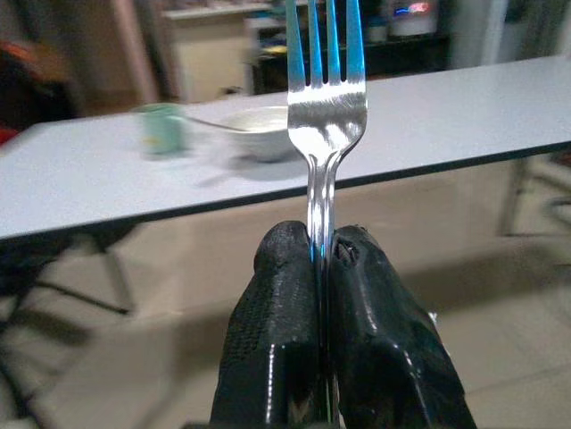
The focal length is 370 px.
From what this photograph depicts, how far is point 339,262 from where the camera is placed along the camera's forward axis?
7.5 cm

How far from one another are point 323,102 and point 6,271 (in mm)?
1047

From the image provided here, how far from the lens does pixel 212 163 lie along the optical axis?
59.2 centimetres

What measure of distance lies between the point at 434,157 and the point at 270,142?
0.238 m

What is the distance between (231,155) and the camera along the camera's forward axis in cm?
61.2

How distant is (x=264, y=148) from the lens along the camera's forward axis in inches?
21.36

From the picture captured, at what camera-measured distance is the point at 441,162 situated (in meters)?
0.513

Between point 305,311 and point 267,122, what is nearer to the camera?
point 305,311

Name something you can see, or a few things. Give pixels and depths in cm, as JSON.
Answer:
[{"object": "silver metal fork", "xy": [326, 98], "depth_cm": 11.8}]

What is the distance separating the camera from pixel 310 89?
12.1 cm

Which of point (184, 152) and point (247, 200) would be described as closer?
point (247, 200)

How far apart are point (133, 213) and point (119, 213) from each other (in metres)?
0.021

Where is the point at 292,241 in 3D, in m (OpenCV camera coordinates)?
(0.001, 0.006, 0.084)

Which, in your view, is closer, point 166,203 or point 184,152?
point 166,203

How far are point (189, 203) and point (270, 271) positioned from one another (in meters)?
0.421

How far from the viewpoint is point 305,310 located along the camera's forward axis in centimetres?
6.3

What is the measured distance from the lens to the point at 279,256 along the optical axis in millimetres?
78

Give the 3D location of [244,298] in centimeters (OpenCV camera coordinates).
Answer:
(-0.9, 1.7, 7.5)
